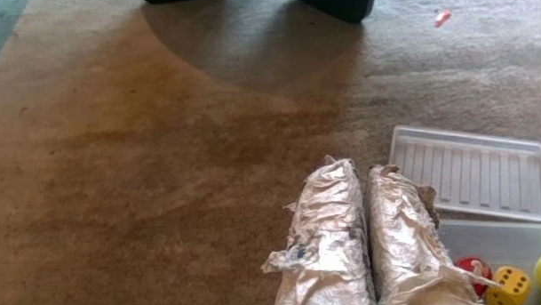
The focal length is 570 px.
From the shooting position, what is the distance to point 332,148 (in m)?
1.028

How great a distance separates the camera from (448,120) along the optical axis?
1.078 m

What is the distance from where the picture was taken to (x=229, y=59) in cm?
126.8

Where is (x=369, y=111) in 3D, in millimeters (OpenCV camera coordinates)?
(191, -77, 1112)

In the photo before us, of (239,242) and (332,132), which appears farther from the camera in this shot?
(332,132)

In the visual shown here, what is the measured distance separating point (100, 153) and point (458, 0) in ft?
2.938

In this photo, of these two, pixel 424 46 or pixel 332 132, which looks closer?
pixel 332 132

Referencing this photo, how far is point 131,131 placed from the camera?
3.676 ft

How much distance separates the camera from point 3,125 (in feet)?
3.811

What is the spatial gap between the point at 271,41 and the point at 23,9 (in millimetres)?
636

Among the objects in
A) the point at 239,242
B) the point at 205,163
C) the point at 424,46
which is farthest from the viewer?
the point at 424,46

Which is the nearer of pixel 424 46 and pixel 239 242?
pixel 239 242

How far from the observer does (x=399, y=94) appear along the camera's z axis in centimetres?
114.2

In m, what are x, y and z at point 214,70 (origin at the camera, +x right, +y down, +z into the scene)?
(-0.117, -0.169, 1.244)

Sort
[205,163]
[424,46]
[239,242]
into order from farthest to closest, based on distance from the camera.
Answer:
[424,46] → [205,163] → [239,242]

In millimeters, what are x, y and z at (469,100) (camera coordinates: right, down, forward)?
(390, -100, 1112)

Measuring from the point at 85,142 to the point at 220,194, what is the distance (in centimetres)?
30.1

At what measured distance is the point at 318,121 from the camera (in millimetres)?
1102

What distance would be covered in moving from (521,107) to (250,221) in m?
0.577

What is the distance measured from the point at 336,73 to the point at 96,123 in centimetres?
48.9

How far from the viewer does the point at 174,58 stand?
1.287 metres

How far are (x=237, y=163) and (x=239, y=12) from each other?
0.503 m

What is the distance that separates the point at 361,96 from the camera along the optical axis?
114.6cm
